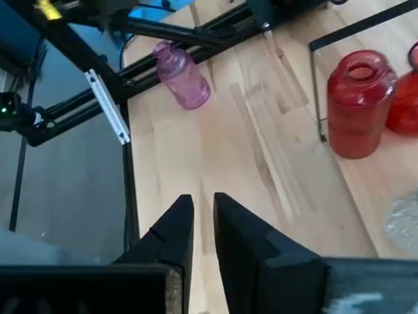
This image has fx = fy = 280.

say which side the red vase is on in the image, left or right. right
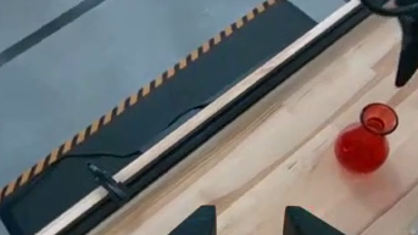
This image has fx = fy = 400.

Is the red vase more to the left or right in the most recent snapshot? right
